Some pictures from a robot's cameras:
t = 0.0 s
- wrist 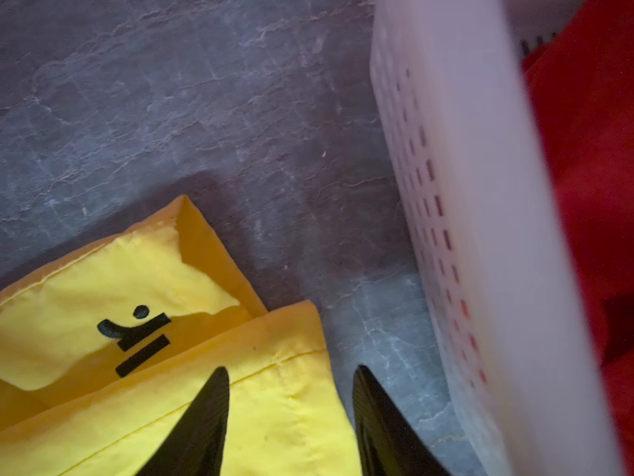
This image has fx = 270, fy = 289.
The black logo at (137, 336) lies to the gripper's left.
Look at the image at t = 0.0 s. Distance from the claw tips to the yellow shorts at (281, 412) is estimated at 1.4 in.
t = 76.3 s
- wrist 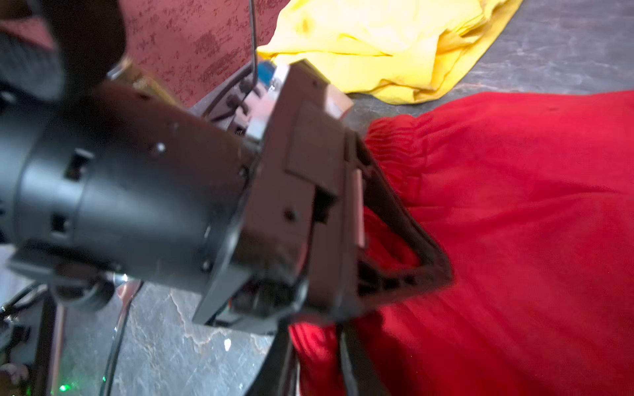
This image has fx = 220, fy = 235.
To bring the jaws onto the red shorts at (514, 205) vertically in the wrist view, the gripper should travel 0.8 in up.
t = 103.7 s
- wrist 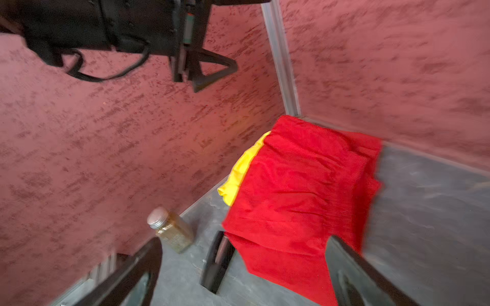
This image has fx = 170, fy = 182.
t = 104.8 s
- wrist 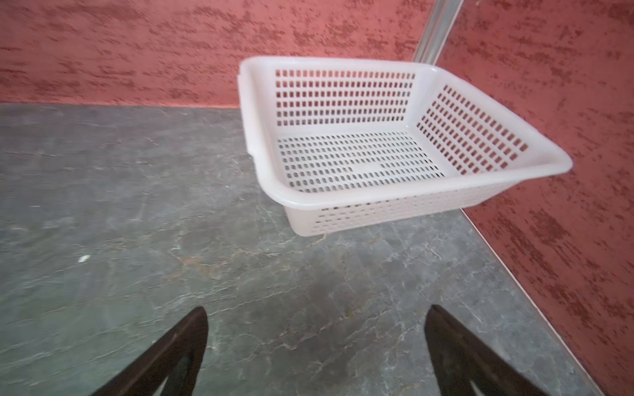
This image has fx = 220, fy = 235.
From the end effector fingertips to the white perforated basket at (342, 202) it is 3.2 in.
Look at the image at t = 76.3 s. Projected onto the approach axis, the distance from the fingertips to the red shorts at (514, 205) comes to 2.1 in.
